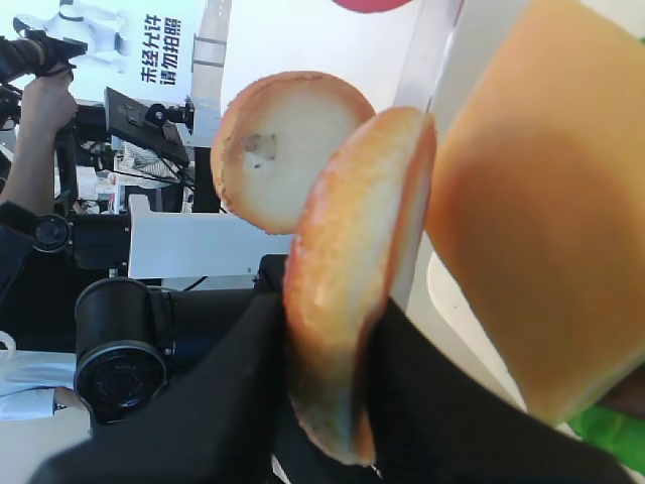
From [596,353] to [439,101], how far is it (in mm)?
125

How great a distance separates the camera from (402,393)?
0.077m

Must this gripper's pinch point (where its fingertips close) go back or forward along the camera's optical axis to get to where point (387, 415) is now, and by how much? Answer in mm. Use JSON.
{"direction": "back", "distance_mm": 31}

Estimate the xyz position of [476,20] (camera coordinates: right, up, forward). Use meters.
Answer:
(0.059, 0.080, 0.192)

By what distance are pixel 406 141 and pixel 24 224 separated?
0.306 metres

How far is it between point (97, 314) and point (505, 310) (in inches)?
13.23

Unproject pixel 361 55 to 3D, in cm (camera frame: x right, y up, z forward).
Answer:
(2.4, 11.4, 32.9)

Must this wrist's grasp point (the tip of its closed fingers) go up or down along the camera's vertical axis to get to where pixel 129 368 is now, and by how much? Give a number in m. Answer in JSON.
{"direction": "down", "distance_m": 0.076}

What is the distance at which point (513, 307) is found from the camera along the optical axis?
0.457 ft

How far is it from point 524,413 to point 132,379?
0.341m

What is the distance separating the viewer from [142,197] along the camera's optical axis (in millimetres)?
909

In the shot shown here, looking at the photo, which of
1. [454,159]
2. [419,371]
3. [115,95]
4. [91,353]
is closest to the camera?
[419,371]

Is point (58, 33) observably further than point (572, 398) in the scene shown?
Yes

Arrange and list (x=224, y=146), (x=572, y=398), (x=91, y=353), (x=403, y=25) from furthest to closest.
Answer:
(x=91, y=353) → (x=403, y=25) → (x=224, y=146) → (x=572, y=398)

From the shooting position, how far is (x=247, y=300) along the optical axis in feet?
1.380

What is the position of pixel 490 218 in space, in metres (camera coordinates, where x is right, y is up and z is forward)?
(0.049, 0.002, 0.148)

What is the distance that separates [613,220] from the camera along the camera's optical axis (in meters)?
0.112

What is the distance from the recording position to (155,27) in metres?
2.610

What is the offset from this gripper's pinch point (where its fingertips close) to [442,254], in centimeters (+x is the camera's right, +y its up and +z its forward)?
(4.1, 1.6, 4.6)

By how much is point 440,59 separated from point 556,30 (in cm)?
9.8

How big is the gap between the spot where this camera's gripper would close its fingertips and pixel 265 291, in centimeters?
32.5

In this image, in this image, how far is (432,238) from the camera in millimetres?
173

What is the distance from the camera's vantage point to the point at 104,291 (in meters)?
0.405

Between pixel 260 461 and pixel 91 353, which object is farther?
pixel 91 353

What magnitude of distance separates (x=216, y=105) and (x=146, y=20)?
177.7 centimetres

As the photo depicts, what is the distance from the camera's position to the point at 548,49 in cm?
13.2

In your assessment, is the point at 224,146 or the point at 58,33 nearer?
the point at 224,146
